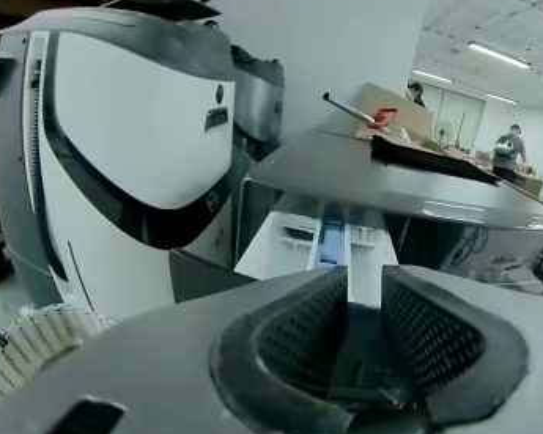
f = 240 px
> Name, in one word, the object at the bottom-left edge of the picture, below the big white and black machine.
Basket
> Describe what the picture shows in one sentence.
A gripper with dark textured jaws points towards an open white drawer with a blue part inside, with a large white and black machine on the left and people in a bright room in the background.
> Figure out the depth difference between the surface at (236, 63) and the closer drawer at (313, 244)
In cm, please.
70.6
> Please compare the surface at (158, 80) and the surface at (329, 112) and say which is nearer to the camera.
surface at (158, 80)
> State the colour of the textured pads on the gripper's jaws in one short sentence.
The textured pads are black.
> The surface at (381, 30) and the surface at (184, 192): which of them is farther from the lens?
surface at (381, 30)
